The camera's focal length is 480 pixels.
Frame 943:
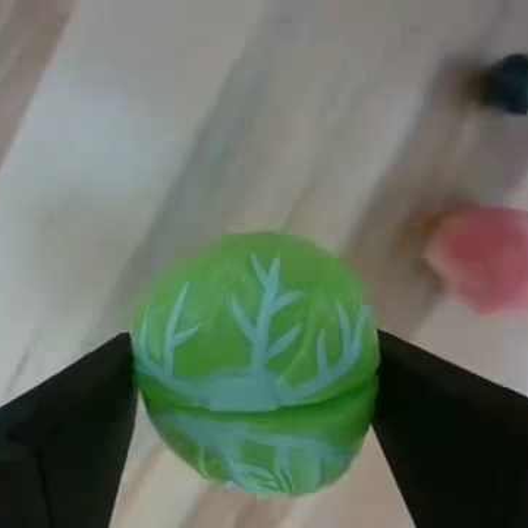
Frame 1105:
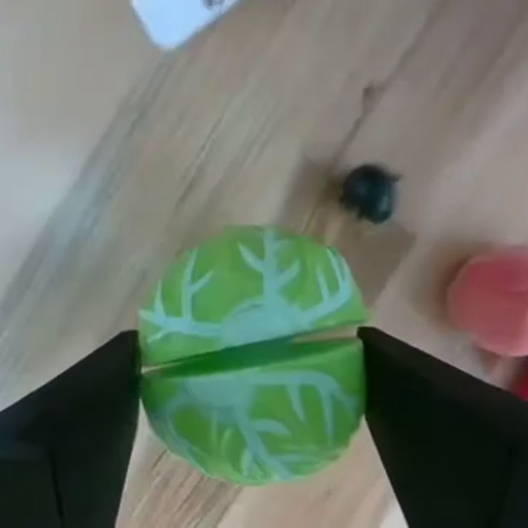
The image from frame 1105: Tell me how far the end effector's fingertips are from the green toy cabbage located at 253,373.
about 0.023 m
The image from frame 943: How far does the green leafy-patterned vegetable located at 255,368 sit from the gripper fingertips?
about 0.024 m
